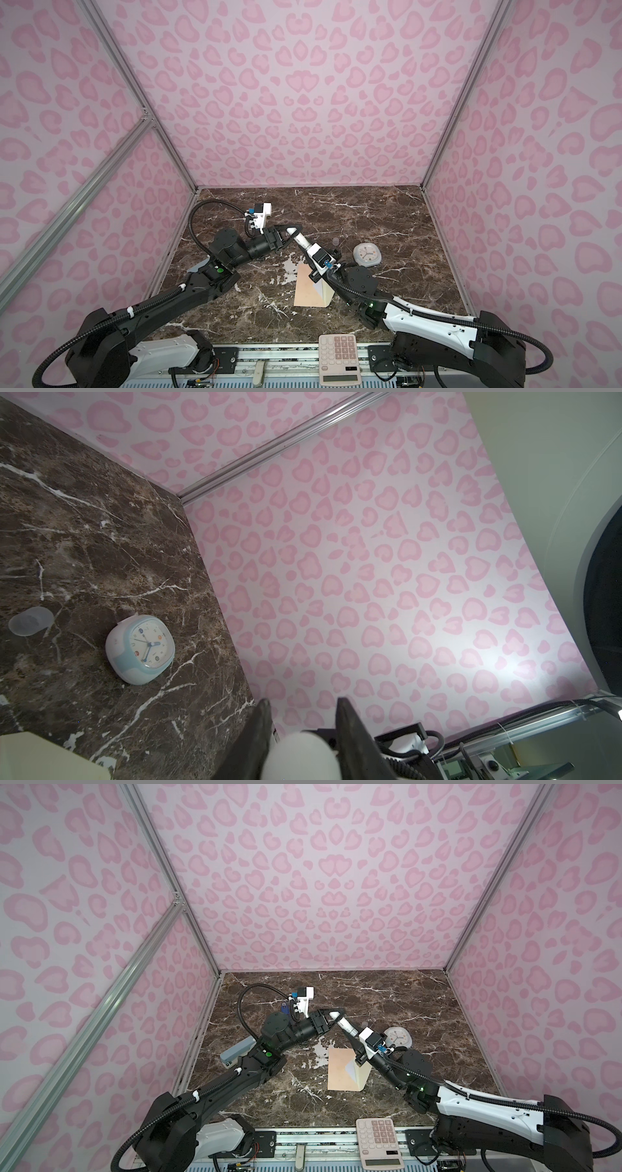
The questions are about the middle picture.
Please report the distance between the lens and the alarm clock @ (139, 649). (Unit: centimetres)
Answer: 34.9 centimetres.
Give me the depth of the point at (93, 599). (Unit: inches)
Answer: 13.3 inches.
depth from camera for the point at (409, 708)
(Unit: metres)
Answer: 0.684 metres.
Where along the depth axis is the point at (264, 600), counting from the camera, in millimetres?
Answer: 739 millimetres.
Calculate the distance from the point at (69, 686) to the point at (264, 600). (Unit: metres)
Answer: 0.500 metres.
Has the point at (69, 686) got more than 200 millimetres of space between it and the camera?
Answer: Yep.
